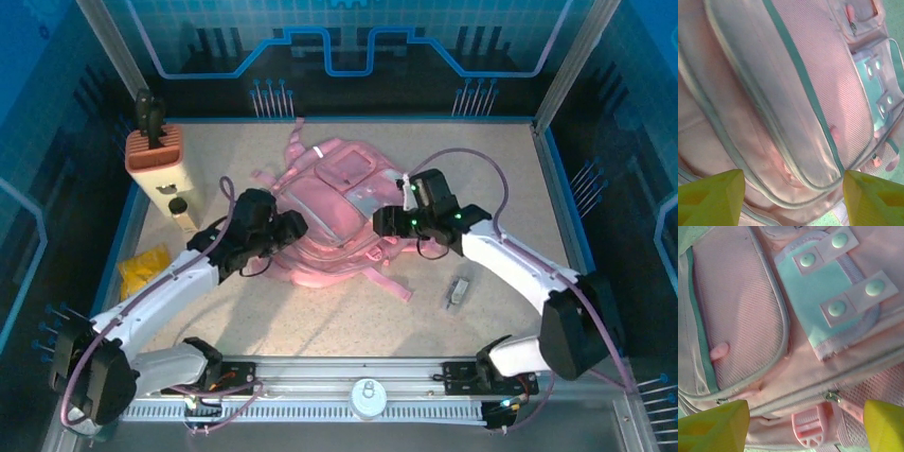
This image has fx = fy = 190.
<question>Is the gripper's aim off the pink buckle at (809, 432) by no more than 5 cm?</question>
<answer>No</answer>
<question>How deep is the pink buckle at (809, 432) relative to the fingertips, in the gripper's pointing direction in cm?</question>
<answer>About 4.6 cm</answer>
